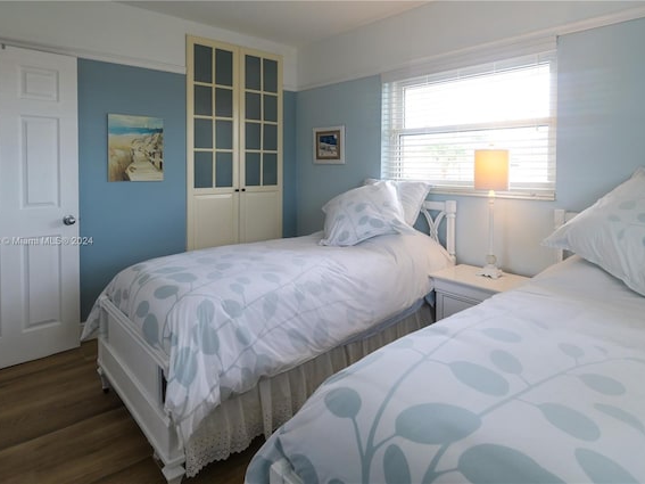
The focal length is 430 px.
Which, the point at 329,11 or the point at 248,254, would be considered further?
the point at 329,11

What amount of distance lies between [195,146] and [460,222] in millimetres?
2253

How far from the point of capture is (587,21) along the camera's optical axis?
94.4 inches

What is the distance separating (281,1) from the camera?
3.16 m

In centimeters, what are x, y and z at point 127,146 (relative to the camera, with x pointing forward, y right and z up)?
(329, -150, 74)

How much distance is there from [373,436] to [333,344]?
1.25m

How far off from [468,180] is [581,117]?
780 millimetres

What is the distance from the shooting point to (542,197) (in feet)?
8.66

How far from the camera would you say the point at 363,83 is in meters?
3.64

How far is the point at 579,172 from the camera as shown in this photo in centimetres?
249

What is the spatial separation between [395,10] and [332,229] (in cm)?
177

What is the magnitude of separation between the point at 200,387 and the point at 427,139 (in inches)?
97.5

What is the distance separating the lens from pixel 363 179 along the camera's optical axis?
3707mm

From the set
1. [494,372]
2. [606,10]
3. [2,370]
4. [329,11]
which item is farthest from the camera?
[329,11]

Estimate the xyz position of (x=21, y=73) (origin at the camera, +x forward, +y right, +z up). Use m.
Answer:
(2.71, -1.93, 1.08)

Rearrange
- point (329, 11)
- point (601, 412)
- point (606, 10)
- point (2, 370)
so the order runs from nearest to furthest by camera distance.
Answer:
1. point (601, 412)
2. point (606, 10)
3. point (2, 370)
4. point (329, 11)

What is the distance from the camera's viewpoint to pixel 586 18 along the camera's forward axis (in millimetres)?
2409

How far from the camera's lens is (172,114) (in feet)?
11.5

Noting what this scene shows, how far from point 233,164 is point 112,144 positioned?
1055mm

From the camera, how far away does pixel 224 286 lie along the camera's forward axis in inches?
76.4

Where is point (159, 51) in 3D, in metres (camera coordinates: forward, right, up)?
(3.39, -1.29, 1.51)

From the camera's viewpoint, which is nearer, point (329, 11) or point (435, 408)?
point (435, 408)
